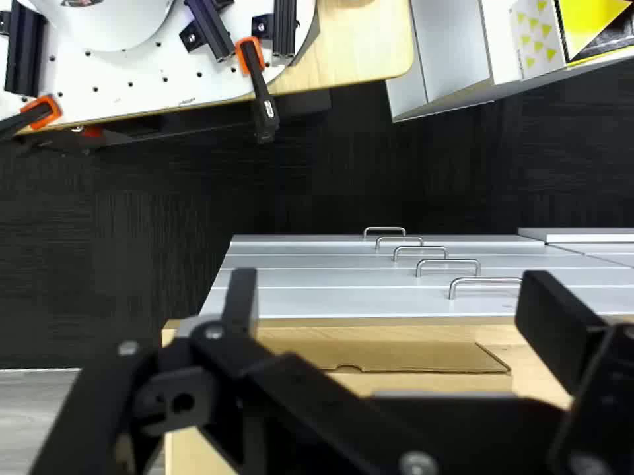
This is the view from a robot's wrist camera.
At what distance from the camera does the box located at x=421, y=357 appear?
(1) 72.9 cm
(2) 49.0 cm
(2)

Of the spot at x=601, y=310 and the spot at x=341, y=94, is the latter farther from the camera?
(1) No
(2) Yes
(2)

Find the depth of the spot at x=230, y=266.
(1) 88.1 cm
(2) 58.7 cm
(1)

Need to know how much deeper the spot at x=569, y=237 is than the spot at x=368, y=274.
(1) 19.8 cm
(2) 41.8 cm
(2)

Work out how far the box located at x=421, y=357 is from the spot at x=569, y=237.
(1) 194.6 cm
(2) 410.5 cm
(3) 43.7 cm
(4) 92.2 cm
(4)

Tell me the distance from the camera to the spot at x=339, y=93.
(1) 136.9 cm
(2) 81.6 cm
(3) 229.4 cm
(1)

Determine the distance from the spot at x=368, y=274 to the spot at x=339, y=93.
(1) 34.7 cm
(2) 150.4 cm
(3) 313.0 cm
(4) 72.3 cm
(4)

